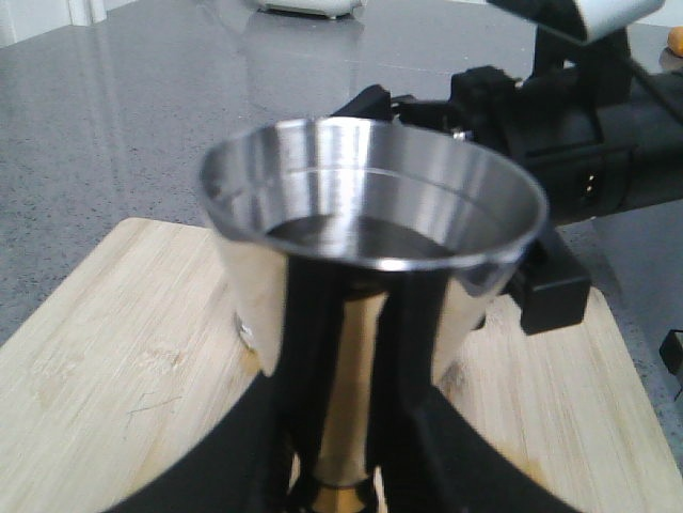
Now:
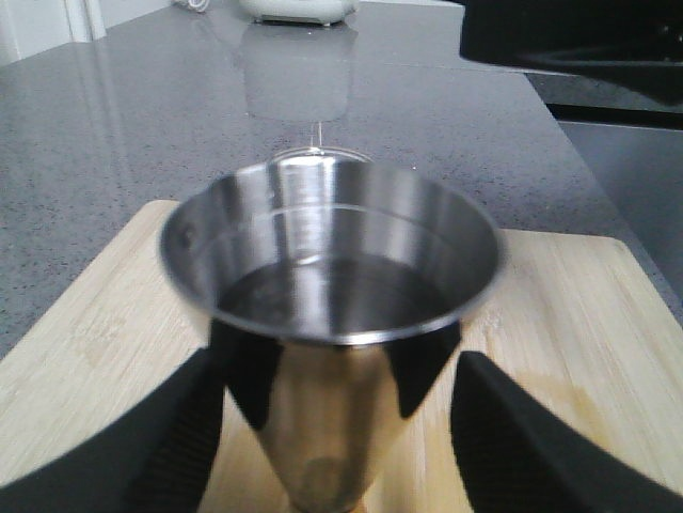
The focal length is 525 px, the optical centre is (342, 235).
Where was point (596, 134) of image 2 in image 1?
hidden
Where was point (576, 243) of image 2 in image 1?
hidden
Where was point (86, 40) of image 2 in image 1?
[86, 23]
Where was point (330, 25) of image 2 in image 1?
[336, 18]
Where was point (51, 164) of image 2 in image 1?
[35, 164]
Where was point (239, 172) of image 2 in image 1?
moved
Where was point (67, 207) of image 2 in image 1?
[45, 216]
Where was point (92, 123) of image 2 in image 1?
[81, 119]
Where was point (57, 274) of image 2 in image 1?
[25, 292]
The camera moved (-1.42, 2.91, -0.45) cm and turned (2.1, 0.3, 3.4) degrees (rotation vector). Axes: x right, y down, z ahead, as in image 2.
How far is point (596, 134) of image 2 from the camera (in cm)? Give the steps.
Match in image 1: hidden, so can't triangulate
Depth ≈ 74.4 cm
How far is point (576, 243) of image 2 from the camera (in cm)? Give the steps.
Match in image 1: hidden, so can't triangulate
Depth ≈ 29.4 cm
